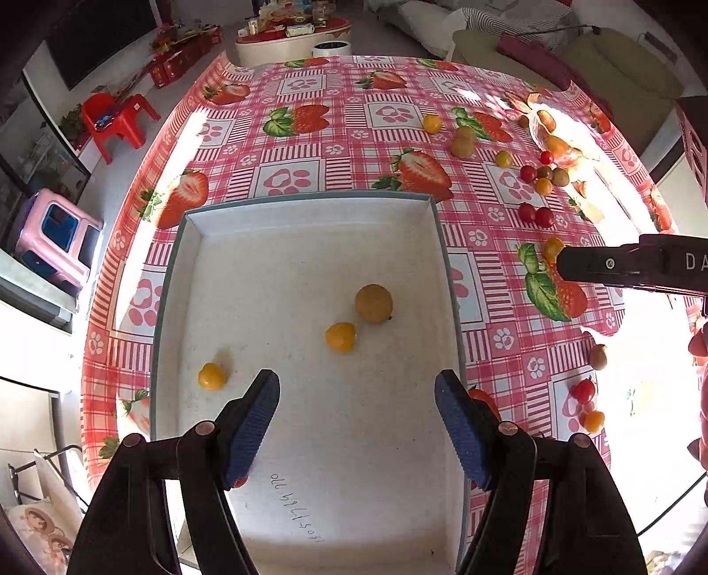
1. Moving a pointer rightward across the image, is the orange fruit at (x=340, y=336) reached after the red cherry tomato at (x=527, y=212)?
no
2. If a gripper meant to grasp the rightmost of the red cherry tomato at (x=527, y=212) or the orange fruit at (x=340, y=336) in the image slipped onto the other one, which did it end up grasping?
the orange fruit
